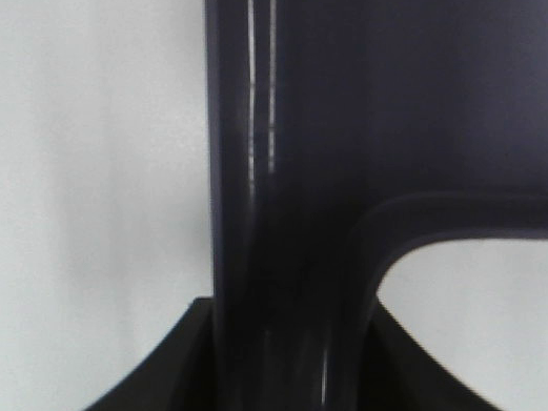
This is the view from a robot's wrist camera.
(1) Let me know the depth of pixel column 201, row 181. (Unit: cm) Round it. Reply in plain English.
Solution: Approximately 17cm.
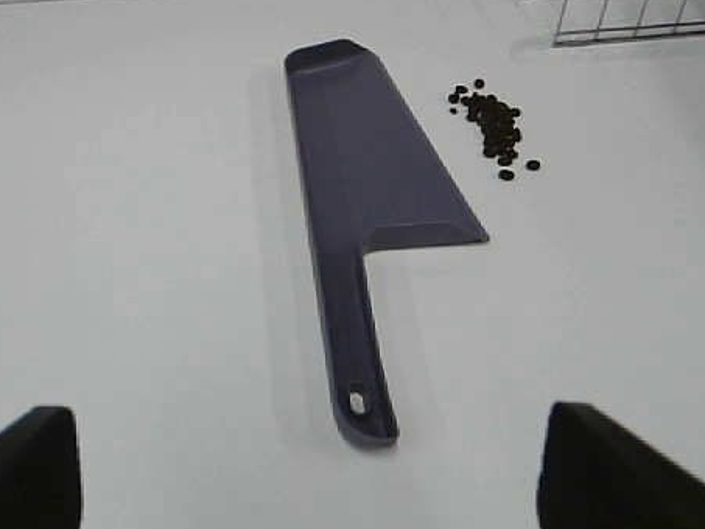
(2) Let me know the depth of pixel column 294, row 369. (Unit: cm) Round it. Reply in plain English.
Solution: Approximately 43cm.
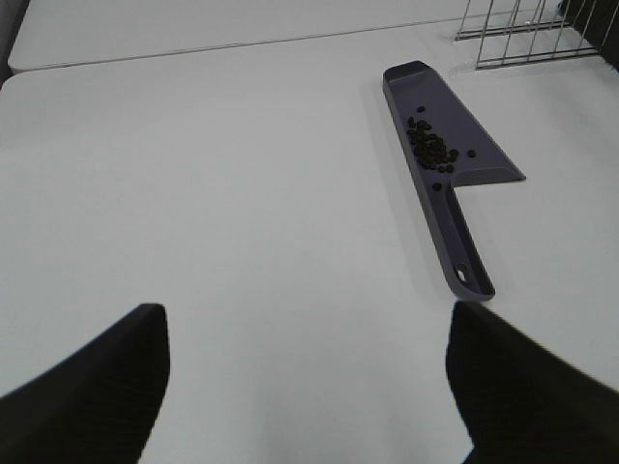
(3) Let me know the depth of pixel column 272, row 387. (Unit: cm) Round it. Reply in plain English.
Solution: Approximately 37cm.
